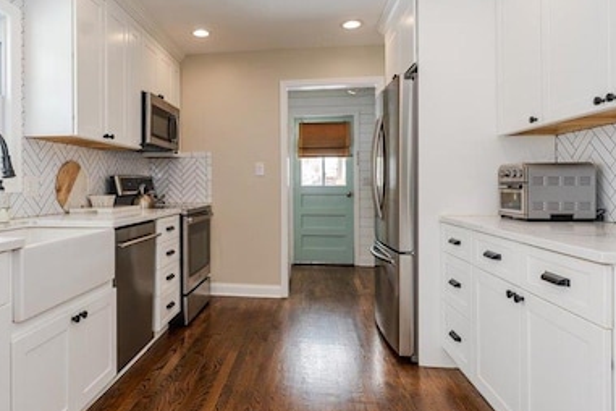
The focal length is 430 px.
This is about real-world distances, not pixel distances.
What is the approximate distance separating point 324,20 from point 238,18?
70 centimetres

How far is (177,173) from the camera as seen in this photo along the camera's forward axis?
13.8 ft

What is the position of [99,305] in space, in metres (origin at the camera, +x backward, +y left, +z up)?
(-2.02, 1.03, -0.49)

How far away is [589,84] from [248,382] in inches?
83.8

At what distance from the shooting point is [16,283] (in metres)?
1.40

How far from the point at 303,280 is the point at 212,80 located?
248 centimetres

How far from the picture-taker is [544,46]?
223 cm

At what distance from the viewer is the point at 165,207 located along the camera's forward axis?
3.62 m

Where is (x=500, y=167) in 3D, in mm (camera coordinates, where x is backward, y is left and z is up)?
(-2626, -1057, 222)

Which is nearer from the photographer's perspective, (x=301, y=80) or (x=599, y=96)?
(x=599, y=96)

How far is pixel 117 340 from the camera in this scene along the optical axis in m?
2.20

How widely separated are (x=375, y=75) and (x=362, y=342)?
2452 mm

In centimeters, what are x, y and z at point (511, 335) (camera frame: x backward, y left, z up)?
(-193, -80, -52)

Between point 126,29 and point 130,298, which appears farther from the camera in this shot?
point 126,29

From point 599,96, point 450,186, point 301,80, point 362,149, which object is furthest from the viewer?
point 362,149

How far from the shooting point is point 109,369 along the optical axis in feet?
6.95

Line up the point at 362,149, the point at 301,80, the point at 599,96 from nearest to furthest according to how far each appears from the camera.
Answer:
1. the point at 599,96
2. the point at 301,80
3. the point at 362,149

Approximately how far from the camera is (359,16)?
3536 mm

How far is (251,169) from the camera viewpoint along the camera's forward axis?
4232 mm

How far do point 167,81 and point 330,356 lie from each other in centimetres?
274

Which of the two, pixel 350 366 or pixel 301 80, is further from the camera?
pixel 301 80

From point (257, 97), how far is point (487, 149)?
7.37 feet

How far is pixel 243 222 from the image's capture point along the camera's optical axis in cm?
425
